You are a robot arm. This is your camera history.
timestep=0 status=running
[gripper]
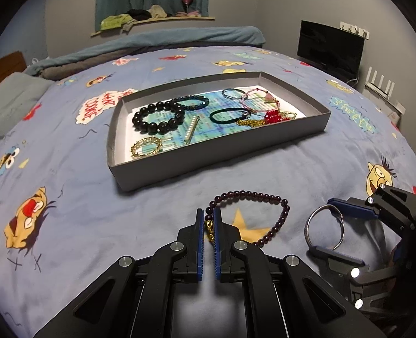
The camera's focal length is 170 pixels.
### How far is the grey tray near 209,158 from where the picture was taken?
about 0.161 metres

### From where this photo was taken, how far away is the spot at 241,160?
about 0.172 metres

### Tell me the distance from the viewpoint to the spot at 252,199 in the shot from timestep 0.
about 0.140 metres

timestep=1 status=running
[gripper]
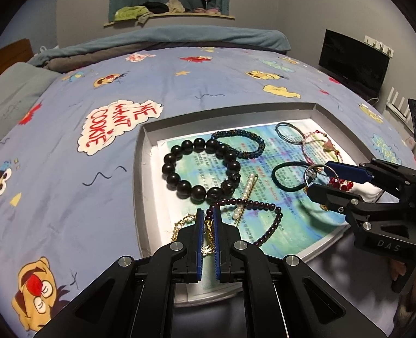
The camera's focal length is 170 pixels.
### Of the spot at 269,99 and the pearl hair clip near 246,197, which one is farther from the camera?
the spot at 269,99

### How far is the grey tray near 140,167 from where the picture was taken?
about 0.154 metres

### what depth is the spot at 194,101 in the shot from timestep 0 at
about 0.275 metres

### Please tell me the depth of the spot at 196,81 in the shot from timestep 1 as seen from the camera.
about 0.359 metres

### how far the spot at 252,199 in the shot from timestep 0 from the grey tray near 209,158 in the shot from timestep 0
about 0.056 metres

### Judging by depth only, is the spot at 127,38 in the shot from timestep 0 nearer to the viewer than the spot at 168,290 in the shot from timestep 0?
no

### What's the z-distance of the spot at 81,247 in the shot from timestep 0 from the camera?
about 0.100 metres

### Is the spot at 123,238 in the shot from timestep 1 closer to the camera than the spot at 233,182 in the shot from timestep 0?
yes

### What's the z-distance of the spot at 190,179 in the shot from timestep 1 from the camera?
about 0.170 metres

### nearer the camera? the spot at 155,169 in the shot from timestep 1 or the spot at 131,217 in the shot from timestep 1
the spot at 131,217 in the shot from timestep 1

